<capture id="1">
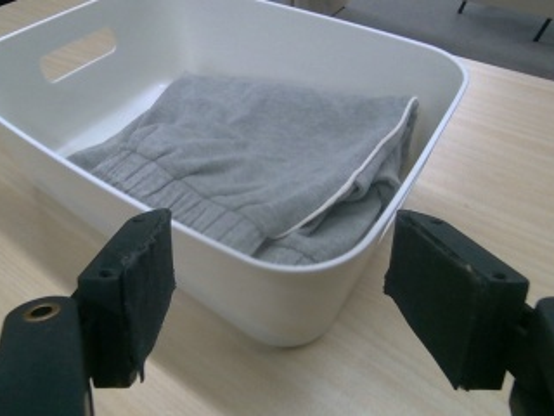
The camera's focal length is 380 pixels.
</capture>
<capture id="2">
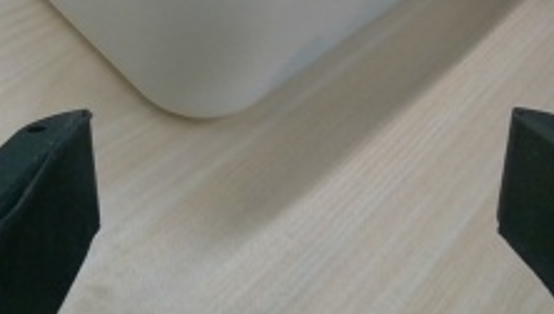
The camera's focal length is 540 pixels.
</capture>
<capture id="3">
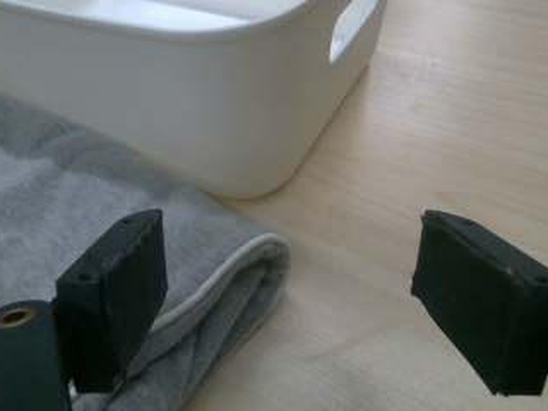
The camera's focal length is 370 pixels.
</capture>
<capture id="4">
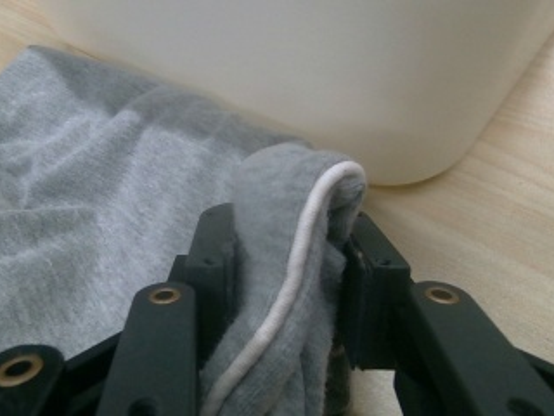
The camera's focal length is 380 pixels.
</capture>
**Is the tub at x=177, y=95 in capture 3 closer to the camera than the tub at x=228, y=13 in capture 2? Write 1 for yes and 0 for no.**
1

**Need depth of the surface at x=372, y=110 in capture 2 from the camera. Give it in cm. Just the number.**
23.8

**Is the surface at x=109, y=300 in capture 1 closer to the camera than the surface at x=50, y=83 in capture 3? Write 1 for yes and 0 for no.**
1

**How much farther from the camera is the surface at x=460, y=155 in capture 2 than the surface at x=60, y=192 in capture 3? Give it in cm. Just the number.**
6.6

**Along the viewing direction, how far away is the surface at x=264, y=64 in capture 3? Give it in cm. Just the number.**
12.5

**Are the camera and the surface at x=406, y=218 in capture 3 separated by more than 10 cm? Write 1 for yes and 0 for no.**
1

